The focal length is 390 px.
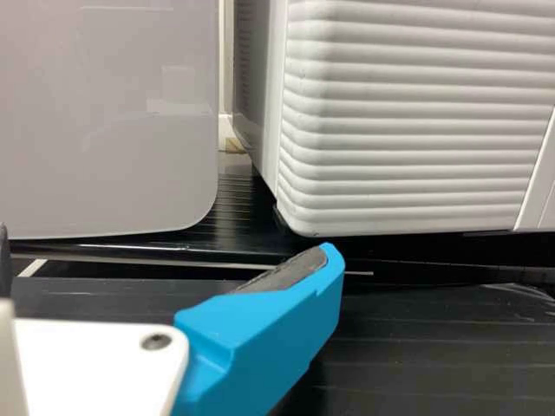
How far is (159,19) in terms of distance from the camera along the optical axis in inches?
9.08

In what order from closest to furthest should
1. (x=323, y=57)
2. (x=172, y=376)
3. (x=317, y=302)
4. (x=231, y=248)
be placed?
(x=172, y=376), (x=317, y=302), (x=323, y=57), (x=231, y=248)

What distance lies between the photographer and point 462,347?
23.0 centimetres

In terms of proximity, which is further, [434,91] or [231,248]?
[231,248]

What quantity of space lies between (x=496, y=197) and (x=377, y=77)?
0.120m

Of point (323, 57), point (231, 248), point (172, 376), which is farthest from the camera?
point (231, 248)

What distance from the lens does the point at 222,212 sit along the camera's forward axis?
0.356 metres

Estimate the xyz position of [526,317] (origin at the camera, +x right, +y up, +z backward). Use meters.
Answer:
(0.166, -0.073, -0.261)

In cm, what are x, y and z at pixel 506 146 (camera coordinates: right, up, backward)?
(14.2, 3.8, -24.3)

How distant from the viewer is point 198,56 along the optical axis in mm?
245

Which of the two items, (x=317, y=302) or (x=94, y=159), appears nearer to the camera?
(x=317, y=302)

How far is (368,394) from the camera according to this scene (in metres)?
0.194

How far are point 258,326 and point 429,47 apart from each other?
0.186m

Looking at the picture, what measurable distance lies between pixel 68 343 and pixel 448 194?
237mm

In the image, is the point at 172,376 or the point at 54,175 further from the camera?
the point at 54,175

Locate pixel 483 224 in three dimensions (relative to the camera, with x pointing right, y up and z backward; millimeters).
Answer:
(141, -11, -269)

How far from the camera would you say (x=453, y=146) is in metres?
0.238

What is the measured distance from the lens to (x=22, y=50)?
223 millimetres

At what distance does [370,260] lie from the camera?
294mm

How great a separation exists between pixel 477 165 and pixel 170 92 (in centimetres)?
20.0

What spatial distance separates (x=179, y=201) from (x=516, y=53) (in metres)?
0.232

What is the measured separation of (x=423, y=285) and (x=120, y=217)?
0.744 ft

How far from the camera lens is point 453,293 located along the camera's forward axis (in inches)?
11.12
